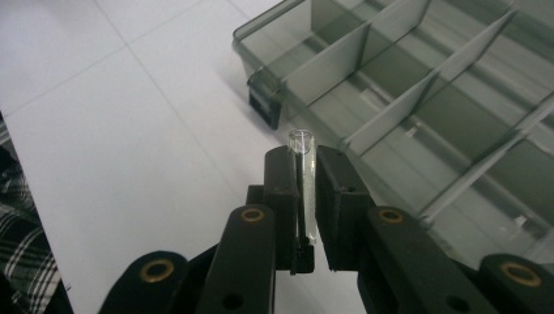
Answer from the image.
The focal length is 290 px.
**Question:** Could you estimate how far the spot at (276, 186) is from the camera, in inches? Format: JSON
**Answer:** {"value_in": 3.1}

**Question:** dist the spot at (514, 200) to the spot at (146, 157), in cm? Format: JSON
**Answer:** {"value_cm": 21.9}

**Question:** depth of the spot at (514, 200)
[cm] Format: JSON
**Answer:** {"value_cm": 15.3}

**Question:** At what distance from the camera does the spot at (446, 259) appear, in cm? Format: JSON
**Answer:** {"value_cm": 5.4}

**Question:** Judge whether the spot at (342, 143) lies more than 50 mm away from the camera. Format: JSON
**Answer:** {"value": true}

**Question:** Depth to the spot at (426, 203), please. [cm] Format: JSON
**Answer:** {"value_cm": 15.8}

